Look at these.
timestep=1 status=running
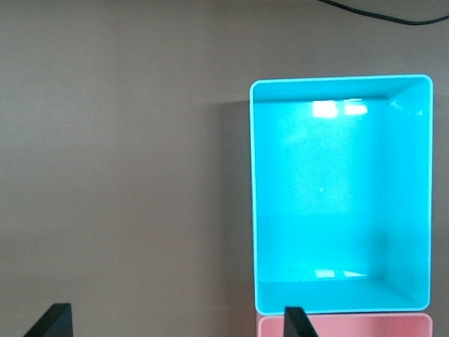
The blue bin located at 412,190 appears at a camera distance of 52.8 cm.
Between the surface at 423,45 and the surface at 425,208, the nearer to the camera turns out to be the surface at 425,208.
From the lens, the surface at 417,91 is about 51.4 cm away.
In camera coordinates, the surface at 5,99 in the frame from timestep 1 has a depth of 56.8 cm.
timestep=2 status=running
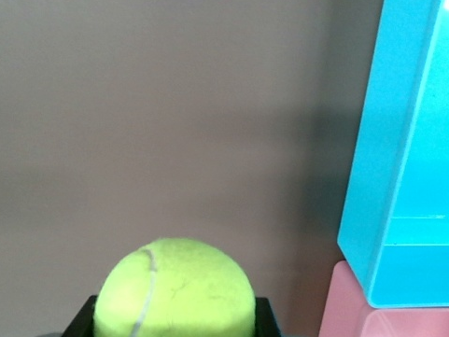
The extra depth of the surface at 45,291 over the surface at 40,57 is 8.3 cm.
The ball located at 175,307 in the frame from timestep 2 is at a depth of 12.8 cm.
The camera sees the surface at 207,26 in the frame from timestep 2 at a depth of 34.7 cm.
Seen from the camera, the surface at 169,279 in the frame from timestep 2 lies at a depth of 13.4 cm.
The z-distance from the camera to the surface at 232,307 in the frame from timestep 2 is 13.5 cm.
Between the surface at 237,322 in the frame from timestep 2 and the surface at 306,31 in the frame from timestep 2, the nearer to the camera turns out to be the surface at 237,322 in the frame from timestep 2.
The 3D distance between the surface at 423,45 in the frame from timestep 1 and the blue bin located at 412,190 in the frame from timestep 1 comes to 23.8 cm.
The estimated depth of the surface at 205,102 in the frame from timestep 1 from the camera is 58.0 cm.
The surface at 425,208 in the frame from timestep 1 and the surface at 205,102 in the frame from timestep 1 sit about 35.2 cm from each other.
